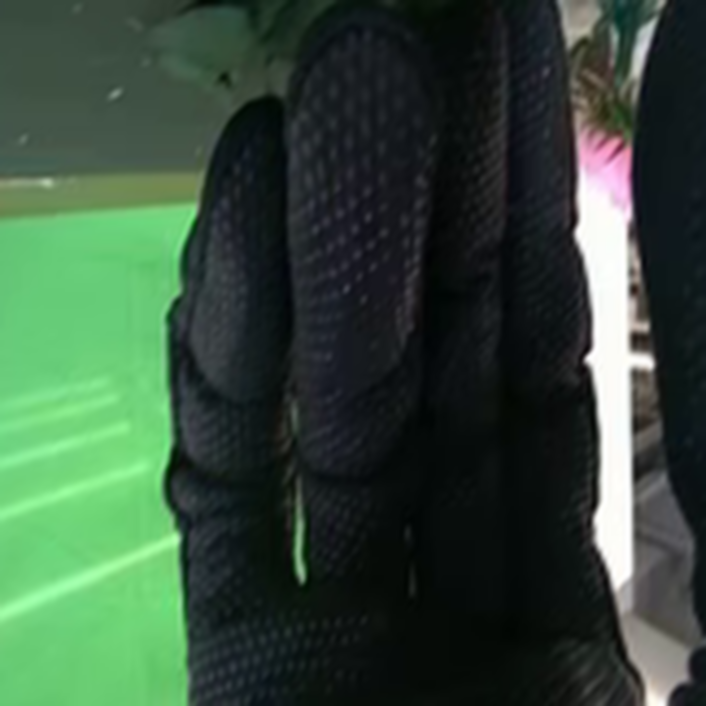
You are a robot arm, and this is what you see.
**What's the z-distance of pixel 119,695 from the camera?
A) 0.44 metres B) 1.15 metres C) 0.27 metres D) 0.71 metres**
B)

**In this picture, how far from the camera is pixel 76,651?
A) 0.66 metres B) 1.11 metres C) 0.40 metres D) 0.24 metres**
B)

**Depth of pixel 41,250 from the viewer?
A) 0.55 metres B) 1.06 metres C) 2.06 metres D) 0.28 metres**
B)

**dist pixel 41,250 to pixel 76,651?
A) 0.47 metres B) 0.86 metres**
A)

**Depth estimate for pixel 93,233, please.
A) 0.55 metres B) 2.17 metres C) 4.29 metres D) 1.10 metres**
D)

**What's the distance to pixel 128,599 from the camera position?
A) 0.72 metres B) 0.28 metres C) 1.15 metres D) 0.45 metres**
C)

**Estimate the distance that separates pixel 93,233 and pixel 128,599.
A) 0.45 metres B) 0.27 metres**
A)

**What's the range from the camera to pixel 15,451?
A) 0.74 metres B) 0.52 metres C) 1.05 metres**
C)

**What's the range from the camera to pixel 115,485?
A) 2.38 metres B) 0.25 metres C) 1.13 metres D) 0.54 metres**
C)

